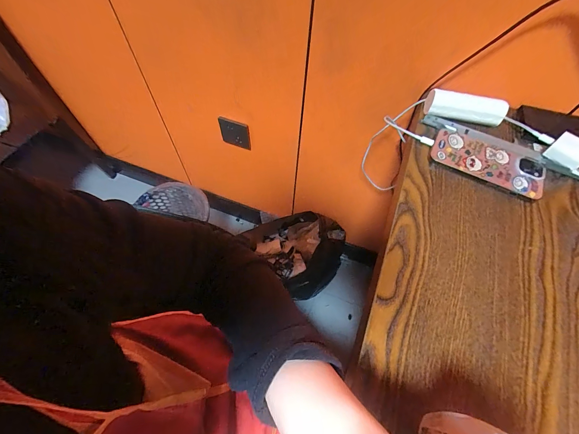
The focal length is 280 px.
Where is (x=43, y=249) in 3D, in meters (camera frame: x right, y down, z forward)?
(-0.189, 0.025, 0.213)

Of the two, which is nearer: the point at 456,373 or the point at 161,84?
the point at 456,373

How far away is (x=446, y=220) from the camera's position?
339 millimetres

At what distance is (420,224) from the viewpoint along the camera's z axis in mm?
334

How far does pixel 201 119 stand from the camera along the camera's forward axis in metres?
0.78

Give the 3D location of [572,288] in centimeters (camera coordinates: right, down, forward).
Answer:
(30.8, 7.8, 30.3)

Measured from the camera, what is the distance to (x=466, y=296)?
11.69 inches

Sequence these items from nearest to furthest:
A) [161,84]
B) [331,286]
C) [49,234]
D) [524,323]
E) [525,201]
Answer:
[49,234], [524,323], [525,201], [161,84], [331,286]

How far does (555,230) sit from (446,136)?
172 mm

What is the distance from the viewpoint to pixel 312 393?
0.556 feet

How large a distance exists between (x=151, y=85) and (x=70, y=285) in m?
0.71

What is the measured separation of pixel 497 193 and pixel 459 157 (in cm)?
6.5

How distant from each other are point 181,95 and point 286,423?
2.461 feet

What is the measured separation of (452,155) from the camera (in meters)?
0.37

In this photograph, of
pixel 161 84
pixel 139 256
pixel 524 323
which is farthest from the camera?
pixel 161 84

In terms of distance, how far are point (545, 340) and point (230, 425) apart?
1.248ft

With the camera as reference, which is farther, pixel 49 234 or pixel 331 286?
pixel 331 286

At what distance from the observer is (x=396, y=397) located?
0.819 ft

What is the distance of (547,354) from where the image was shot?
0.887 feet

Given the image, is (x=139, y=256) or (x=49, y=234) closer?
(x=49, y=234)

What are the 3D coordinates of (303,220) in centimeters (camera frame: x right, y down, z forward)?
(4.3, 1.1, 86.0)

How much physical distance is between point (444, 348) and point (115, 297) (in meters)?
0.32

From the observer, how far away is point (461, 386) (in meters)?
0.26
